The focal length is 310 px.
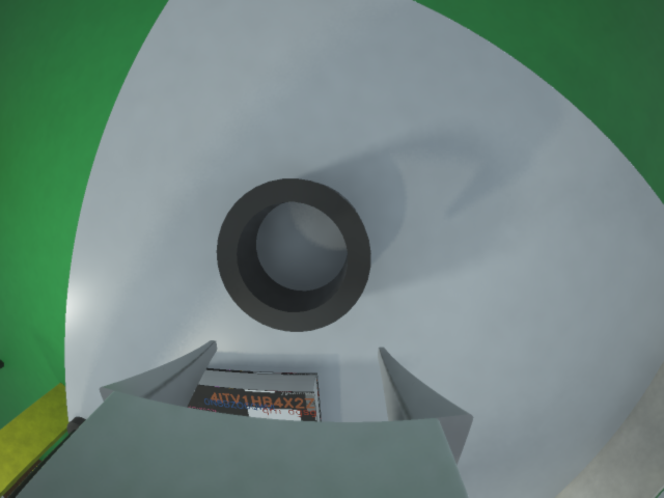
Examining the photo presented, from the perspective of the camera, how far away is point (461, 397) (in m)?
0.275

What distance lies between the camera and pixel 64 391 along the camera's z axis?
103.8 cm

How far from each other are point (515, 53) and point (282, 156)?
94.9 cm

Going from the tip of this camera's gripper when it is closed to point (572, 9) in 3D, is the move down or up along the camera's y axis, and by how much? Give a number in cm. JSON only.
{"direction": "up", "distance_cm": 93.9}

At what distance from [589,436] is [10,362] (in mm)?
2542

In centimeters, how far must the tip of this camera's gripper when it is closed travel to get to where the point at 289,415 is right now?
12.4

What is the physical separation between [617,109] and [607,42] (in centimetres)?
28.6

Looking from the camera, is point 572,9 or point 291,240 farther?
point 572,9

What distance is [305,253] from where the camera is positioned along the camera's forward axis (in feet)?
0.834

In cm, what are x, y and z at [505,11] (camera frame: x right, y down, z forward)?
(56.5, -77.1, 69.6)

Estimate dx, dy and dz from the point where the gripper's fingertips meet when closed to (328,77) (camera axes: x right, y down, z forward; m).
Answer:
(0.018, -0.196, 0.057)

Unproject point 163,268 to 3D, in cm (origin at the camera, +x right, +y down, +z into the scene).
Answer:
(-15.8, 1.8, 26.4)

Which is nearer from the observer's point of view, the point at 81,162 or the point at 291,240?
the point at 291,240

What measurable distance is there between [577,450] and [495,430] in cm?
19.9

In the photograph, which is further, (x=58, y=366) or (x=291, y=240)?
(x=58, y=366)

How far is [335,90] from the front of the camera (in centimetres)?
22.8

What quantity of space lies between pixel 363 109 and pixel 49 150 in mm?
1354

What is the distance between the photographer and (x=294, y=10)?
0.215 m

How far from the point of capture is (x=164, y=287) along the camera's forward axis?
0.267 meters

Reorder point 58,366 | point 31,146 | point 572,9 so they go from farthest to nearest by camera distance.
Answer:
point 58,366, point 31,146, point 572,9

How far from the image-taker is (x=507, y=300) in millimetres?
254

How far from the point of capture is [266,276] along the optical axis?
253 mm

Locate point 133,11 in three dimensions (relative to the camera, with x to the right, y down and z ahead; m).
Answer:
(-0.726, -0.867, 0.742)

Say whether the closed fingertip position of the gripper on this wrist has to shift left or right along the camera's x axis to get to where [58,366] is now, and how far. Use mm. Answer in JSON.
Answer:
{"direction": "left", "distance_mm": 1332}

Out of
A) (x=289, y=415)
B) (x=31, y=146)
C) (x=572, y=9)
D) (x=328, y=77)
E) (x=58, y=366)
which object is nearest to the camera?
(x=328, y=77)

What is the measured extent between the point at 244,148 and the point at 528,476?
545 millimetres

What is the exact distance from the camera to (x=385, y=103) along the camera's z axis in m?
0.228
